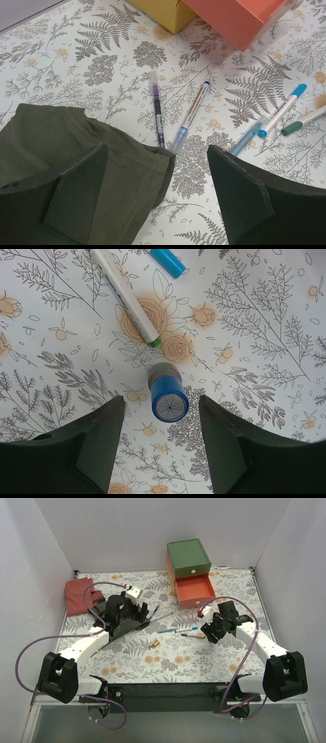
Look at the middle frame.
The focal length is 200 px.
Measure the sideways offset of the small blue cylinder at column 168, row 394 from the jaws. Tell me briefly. Just about 0.2 inches to the right.
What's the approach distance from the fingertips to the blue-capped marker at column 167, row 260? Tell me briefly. 3.6 inches along the approach axis.
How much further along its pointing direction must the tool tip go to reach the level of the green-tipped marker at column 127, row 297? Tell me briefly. Approx. 2.9 inches.
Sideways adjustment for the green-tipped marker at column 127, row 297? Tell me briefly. 1.1 inches to the left, more or less.
